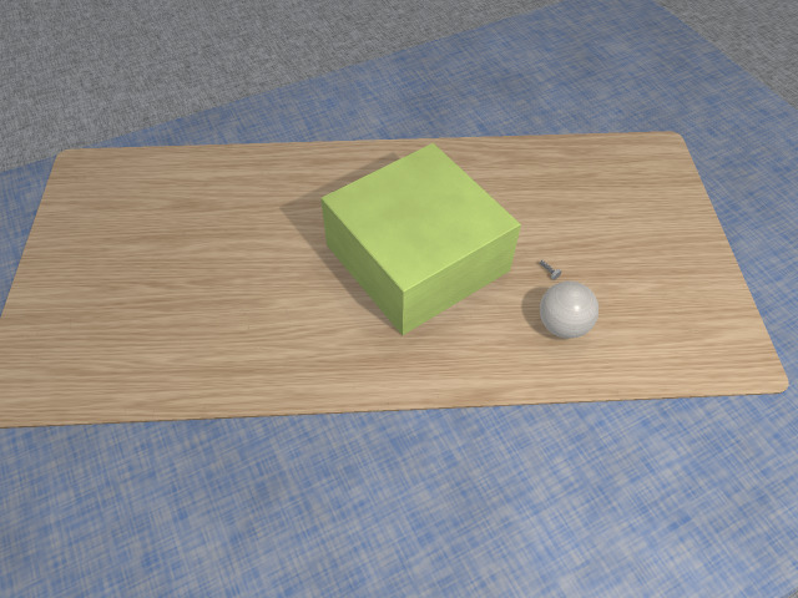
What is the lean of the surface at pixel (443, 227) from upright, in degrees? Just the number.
90
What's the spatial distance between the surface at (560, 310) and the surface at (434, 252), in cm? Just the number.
10.0
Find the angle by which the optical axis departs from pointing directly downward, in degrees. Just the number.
35
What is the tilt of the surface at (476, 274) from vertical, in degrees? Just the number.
0
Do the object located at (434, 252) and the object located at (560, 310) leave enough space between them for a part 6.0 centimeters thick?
Nope.
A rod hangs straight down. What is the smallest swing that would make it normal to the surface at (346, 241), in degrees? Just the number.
90
